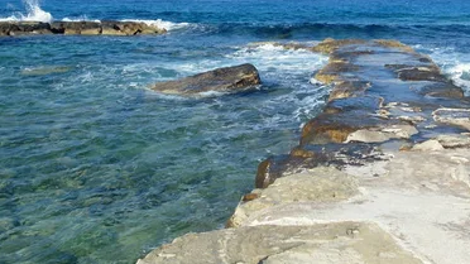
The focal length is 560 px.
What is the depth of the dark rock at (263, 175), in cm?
642.2
